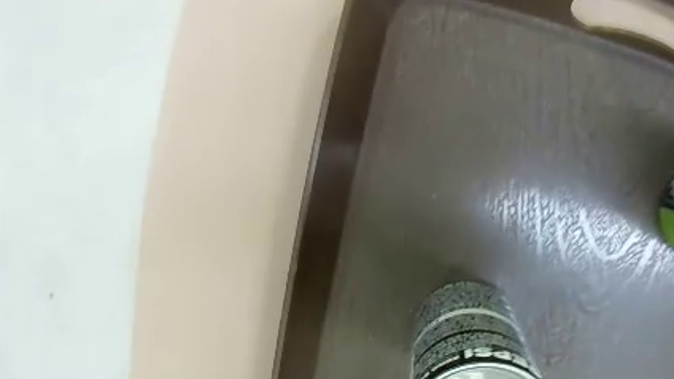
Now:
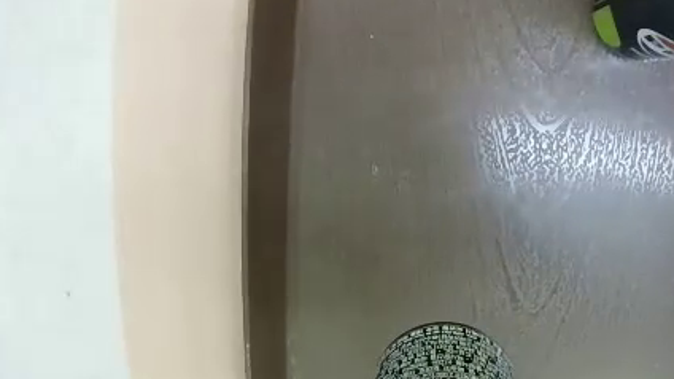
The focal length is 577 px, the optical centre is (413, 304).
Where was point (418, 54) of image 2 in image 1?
[482, 220]
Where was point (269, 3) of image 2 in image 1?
[337, 142]
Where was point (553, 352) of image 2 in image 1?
out of view
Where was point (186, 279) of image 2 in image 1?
out of view
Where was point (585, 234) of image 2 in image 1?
out of view
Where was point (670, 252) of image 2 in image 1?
out of view
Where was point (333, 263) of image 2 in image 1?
out of view
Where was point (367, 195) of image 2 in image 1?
[405, 350]
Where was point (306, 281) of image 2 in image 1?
out of view
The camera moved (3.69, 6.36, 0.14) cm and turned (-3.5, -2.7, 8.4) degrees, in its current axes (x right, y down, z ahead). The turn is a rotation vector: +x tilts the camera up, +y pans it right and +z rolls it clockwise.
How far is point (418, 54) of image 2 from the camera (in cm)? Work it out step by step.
In image 1: (482, 220)
Lens distortion: too large to triangulate
Depth by eye ~ 27.9 cm
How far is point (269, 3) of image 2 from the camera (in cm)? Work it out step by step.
In image 1: (337, 142)
Lens distortion: too large to triangulate
Depth by eye ~ 25.5 cm
